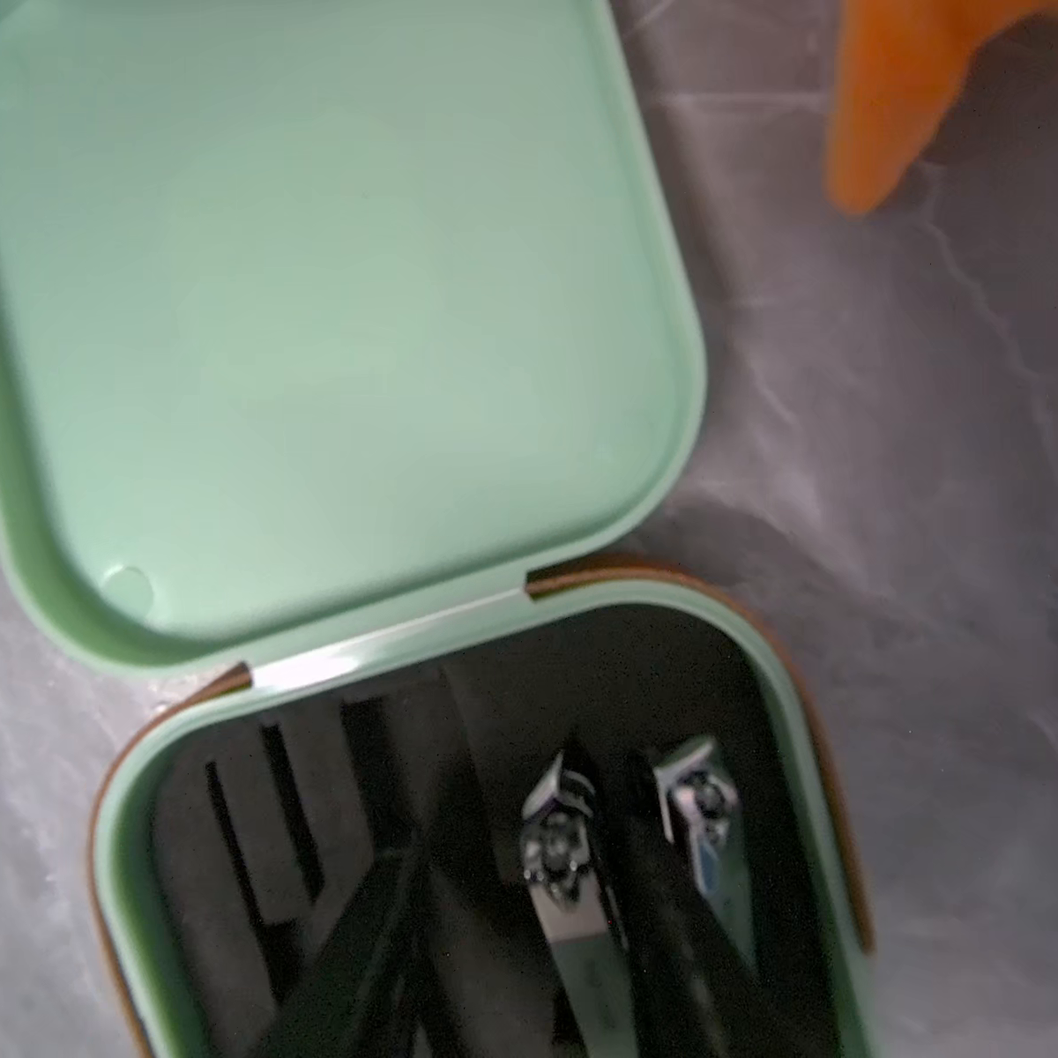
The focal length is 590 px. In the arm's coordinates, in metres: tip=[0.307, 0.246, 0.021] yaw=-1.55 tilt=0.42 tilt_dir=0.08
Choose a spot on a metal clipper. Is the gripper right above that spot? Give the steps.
Metal clipper: at (570, 880)
Spot straight below the gripper: (497, 846)
Error right in the picture ≈ 0.011 m
Error up in the picture ≈ -0.001 m
Picture right, in the arm's axes = (cos(yaw), sin(yaw)) = (cos(-1.55), sin(-1.55)) = (0.021, -1.000)
Picture up, in the arm's axes = (-sin(yaw), cos(yaw)) = (1.000, 0.021)
Move = error right · picture right + error up · picture up = 0.011 · (0.021, -1.000) + (-0.001) · (1.000, 0.021) = (-0.001, -0.011) m
Target = tip + move = (0.307, 0.246) + (-0.001, -0.011) = (0.306, 0.235) m
Distance to move = √((-0.001)² + (-0.011)²) = 0.011 m
Lined up (within 0.02 m)? 0.011 < 0.02, so yes
